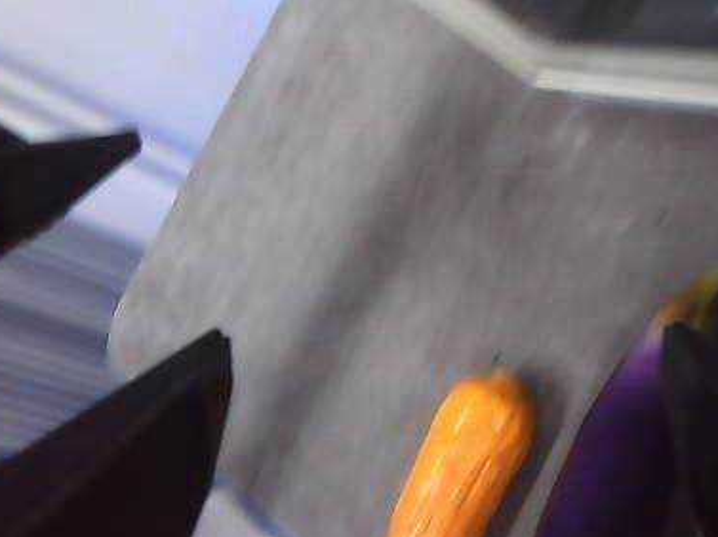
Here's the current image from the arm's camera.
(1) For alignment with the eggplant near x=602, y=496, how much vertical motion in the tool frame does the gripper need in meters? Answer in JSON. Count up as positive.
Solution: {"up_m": -0.187}
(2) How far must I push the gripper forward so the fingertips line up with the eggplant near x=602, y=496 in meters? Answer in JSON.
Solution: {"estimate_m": 0.171}
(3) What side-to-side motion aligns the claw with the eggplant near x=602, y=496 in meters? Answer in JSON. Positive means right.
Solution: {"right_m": 0.063}
